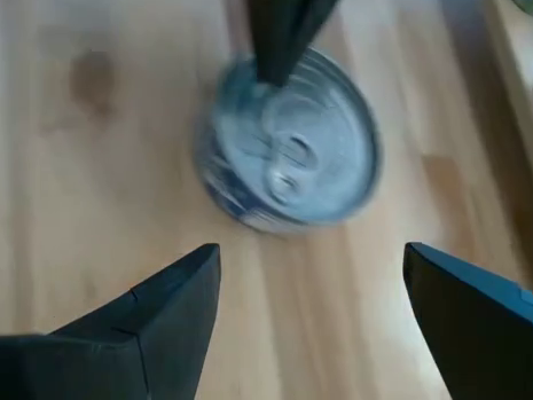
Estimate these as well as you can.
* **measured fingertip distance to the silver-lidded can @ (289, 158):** 5.8cm.
